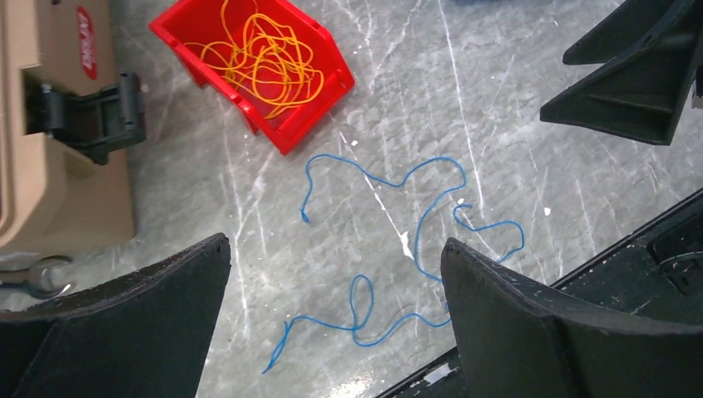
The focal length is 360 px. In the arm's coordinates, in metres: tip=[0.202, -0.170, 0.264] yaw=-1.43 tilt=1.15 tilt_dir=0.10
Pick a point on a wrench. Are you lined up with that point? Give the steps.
Wrench: at (30, 279)
Going straight down, the gripper lands at: (324, 275)
Gap right in the picture ≈ -0.306 m
Gap up in the picture ≈ -0.011 m
Picture right, in the arm's axes = (cos(yaw), sin(yaw)) = (cos(-1.43), sin(-1.43)) = (0.140, -0.990)
Picture up, in the arm's axes = (-sin(yaw), cos(yaw)) = (0.990, 0.140)
Move = gap right · picture right + gap up · picture up = -0.306 · (0.140, -0.990) + (-0.011) · (0.990, 0.140) = (-0.054, 0.301) m
New position = tip + move = (0.202, -0.170) + (-0.054, 0.301) = (0.148, 0.131) m
Length of the move = √((-0.054)² + 0.301²) = 0.306 m
Lined up (within 0.02 m)? 0.306 ≥ 0.02, so no
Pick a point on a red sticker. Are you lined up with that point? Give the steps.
Red sticker: at (86, 32)
Going straight down, the gripper lands at: (324, 275)
Gap right in the picture ≈ -0.250 m
Gap up in the picture ≈ 0.232 m
Picture right, in the arm's axes = (cos(yaw), sin(yaw)) = (cos(-1.43), sin(-1.43)) = (0.140, -0.990)
Picture up, in the arm's axes = (-sin(yaw), cos(yaw)) = (0.990, 0.140)
Move = gap right · picture right + gap up · picture up = -0.250 · (0.140, -0.990) + 0.232 · (0.990, 0.140) = (0.195, 0.280) m
New position = tip + move = (0.202, -0.170) + (0.195, 0.280) = (0.397, 0.110) m
Length of the move = √(0.195² + 0.280²) = 0.341 m
Lined up (within 0.02 m)? 0.341 ≥ 0.02, so no
